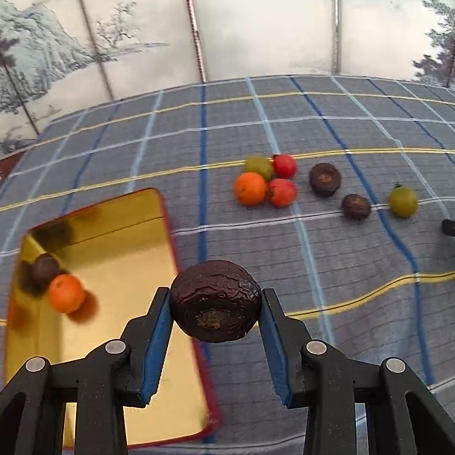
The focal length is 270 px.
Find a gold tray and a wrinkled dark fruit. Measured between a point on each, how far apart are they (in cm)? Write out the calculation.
Gold tray: at (142, 225), depth ≈ 31.3 cm
Wrinkled dark fruit: at (215, 304), depth ≈ 10.2 cm
Difference across the image ≈ 9.0 cm
Depth difference = 31.3 − 10.2 = 21.1 cm
Total distance = √(difference across the image² + depth difference²) = √(9.0² + 21.1²) = 22.9 cm
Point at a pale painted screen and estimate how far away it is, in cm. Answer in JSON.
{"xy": [257, 12], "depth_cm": 69.4}
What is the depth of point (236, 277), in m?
0.106
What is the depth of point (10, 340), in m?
0.189
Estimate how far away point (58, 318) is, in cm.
24.6
